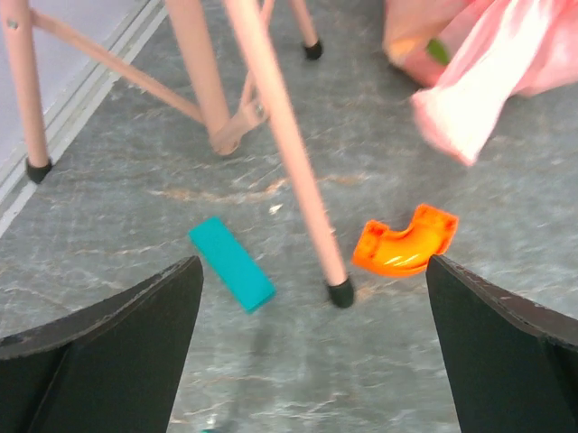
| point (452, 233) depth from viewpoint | 11.7 in |
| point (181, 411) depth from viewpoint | 9.7 in |
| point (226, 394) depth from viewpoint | 9.9 in |
